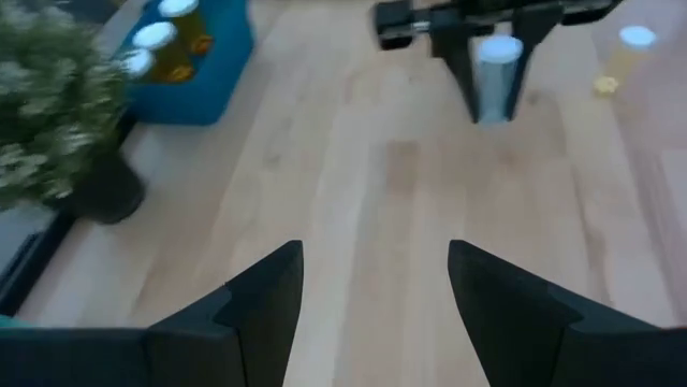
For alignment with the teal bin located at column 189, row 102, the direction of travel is left.
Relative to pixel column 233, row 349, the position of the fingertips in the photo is higher.
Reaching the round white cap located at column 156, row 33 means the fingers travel 23.4 centimeters to the left, 9.7 centimeters up and 34.7 centimeters forward.
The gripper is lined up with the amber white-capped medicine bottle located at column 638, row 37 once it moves 24.6 centimeters to the right and 8.4 centimeters up.
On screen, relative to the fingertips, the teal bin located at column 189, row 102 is higher.
